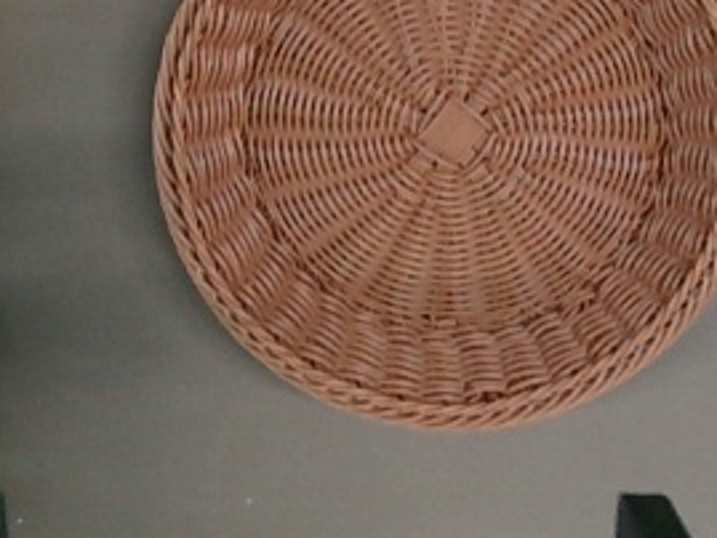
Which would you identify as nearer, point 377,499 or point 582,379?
point 582,379

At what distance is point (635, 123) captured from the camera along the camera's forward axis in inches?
20.60

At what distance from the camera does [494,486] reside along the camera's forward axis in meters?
0.60

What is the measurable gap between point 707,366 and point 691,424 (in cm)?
3.5

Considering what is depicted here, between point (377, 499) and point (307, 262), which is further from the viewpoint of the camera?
point (377, 499)

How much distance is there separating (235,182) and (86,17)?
119mm

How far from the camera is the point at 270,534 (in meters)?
0.61

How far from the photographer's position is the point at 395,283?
555 millimetres

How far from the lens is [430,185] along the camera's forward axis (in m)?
0.54

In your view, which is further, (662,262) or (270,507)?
(270,507)

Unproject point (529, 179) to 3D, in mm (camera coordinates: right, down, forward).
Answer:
(89, -47, 535)

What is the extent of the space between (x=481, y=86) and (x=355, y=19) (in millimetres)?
73

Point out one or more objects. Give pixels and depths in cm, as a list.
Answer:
- basket (457, 126): 52.9 cm

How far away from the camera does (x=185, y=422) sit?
0.60 meters

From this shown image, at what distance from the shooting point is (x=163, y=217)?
22.41 inches

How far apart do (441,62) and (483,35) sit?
0.084 feet

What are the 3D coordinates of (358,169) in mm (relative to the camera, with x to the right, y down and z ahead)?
(0, -53, 541)

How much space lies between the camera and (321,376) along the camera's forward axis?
52.8cm
